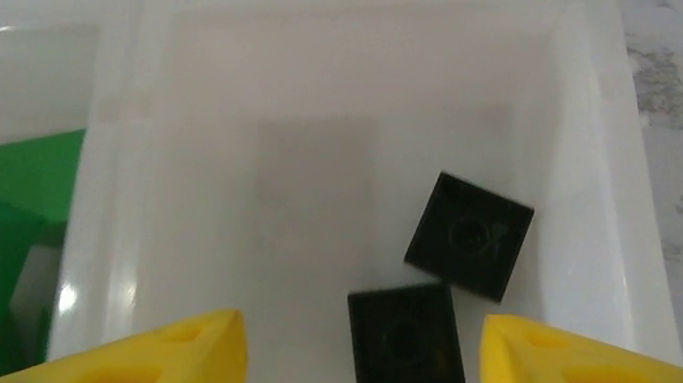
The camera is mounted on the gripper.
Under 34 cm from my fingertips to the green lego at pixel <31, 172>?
Yes.
